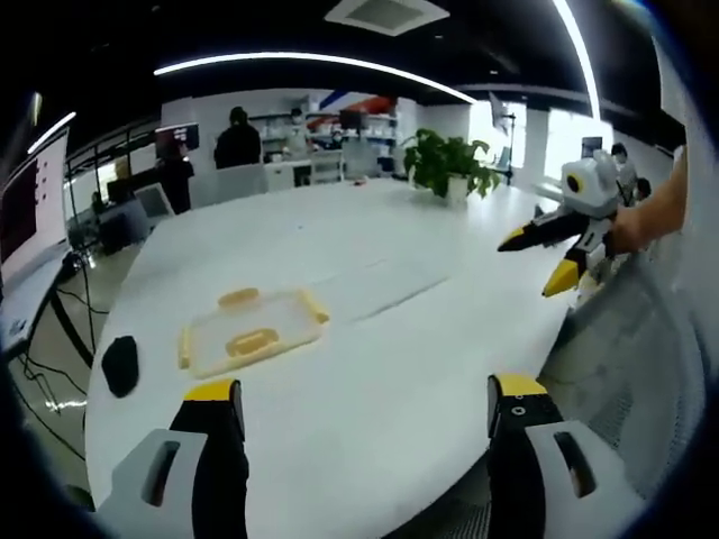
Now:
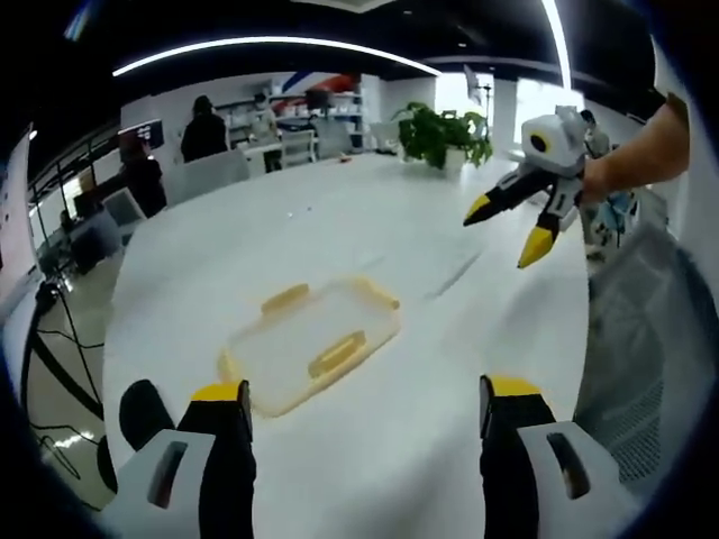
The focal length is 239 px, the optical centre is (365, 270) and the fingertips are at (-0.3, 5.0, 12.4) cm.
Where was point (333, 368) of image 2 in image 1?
[247, 353]
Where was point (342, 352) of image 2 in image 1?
[253, 341]
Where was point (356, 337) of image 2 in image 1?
[267, 332]
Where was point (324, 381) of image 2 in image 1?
[239, 361]
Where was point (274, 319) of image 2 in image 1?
[228, 313]
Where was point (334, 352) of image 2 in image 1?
[246, 339]
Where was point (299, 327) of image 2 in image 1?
[242, 321]
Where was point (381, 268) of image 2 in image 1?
[329, 286]
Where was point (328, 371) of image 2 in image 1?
[243, 354]
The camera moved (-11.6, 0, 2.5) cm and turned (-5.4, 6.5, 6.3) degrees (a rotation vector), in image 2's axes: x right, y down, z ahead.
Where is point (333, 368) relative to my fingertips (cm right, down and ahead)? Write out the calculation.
In image 1: (247, 353)
Lens distortion: too large to triangulate
Estimated depth ≈ 19.2 cm
Right of the camera ≈ -2.8 cm
Down from the camera ≈ 8.5 cm
Offset = (right, down, depth) − fingertips = (-2.8, 8.5, 19.2) − (-0.3, 5.0, 12.4) = (-2.5, 3.5, 6.8) cm
Between the fingers? no
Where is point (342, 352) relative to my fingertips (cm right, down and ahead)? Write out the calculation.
In image 1: (253, 341)
Lens distortion: too large to triangulate
Estimated depth ≈ 19.2 cm
Right of the camera ≈ -2.0 cm
Down from the camera ≈ 6.8 cm
Offset = (right, down, depth) − fingertips = (-2.0, 6.8, 19.2) − (-0.3, 5.0, 12.4) = (-1.7, 1.8, 6.8) cm
Between the fingers? no
